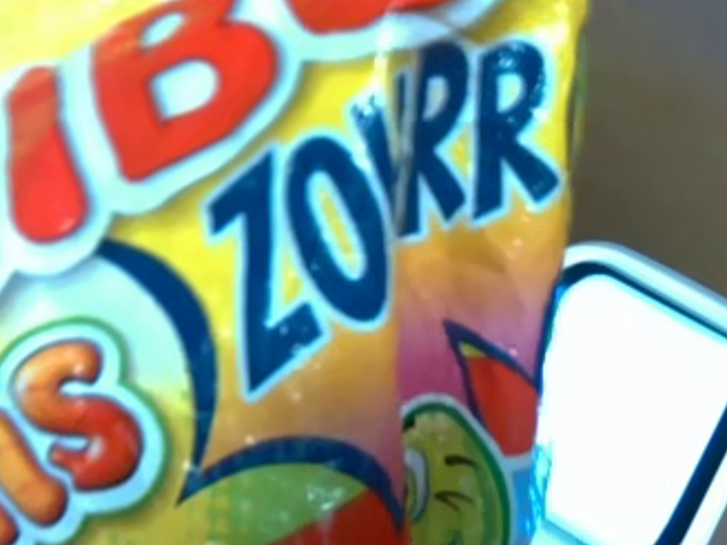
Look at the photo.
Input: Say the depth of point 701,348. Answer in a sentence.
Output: It's about 22.8cm away.
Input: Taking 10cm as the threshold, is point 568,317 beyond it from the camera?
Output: yes
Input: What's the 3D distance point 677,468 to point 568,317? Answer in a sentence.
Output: It comes to 6.0cm.
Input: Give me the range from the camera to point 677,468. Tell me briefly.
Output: About 21.7cm.
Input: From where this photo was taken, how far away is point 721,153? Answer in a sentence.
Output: That's 27.5cm.
